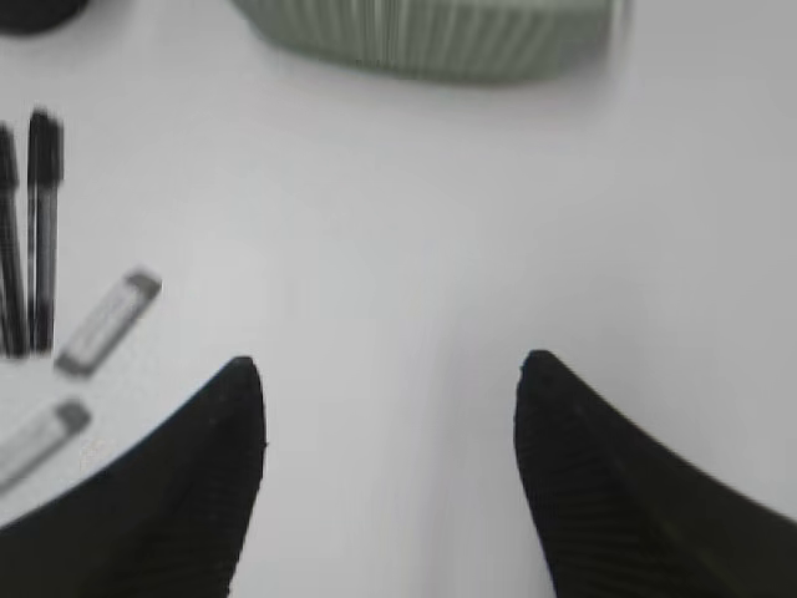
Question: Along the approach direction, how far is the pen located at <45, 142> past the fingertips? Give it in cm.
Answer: 21.9

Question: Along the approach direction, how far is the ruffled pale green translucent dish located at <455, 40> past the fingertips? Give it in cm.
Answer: 21.0

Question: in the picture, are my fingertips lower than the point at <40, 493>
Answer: no

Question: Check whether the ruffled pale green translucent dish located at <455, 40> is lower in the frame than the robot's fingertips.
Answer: no

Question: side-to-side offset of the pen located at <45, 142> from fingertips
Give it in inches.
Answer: left by 6.9

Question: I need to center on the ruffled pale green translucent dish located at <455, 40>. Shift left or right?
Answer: right

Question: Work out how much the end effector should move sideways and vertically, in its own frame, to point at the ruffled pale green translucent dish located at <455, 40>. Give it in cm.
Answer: right by 3.3, up by 5.4

